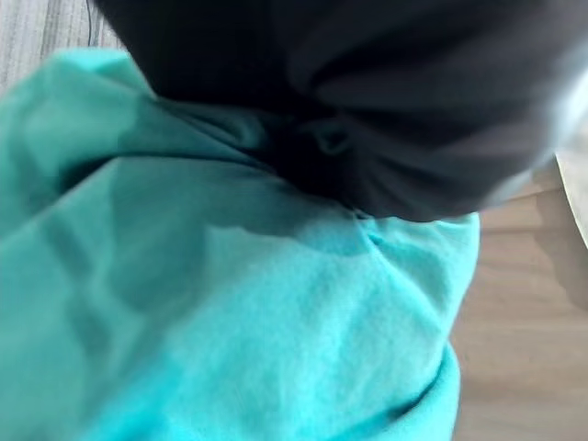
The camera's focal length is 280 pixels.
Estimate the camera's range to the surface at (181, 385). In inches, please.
2.5 in
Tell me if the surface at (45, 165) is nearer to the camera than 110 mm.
yes
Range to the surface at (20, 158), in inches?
2.6 in
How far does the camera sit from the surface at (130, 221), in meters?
0.065 m
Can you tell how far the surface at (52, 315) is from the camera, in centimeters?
6.4 cm
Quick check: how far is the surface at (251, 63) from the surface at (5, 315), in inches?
3.2 in
